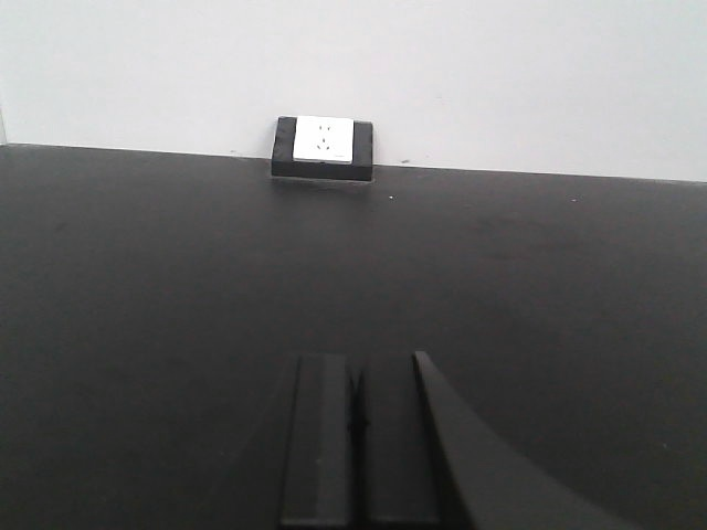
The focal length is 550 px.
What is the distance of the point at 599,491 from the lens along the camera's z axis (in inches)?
12.26

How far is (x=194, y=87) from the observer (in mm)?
818

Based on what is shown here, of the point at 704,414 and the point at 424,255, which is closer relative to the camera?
the point at 704,414

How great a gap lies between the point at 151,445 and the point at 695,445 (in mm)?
336

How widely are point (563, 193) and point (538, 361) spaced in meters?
0.429

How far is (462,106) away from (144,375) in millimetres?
625

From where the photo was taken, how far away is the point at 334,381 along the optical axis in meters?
0.101

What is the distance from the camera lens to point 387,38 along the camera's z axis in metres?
0.788

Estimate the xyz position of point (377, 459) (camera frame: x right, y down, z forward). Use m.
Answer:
(0.004, 0.033, 0.084)

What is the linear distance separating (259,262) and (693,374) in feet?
1.244

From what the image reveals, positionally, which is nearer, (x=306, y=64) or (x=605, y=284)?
(x=605, y=284)

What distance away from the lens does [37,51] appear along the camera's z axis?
2.605ft

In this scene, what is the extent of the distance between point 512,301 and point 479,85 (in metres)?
0.433

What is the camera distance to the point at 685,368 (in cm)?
42.1

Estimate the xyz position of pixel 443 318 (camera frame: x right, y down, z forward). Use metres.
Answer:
(0.078, 0.061, 0.466)

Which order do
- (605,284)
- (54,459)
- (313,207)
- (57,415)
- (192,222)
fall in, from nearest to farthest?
(54,459) → (57,415) → (605,284) → (192,222) → (313,207)

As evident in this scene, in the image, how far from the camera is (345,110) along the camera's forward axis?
32.79 inches

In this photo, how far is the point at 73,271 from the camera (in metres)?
0.506

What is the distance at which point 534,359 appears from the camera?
16.57 inches

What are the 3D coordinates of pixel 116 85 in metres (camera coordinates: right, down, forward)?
(-0.348, -0.240, 0.816)

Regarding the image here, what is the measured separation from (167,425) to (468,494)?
1.011 ft

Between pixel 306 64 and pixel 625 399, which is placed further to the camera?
pixel 306 64

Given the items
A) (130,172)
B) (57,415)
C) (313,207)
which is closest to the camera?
(57,415)
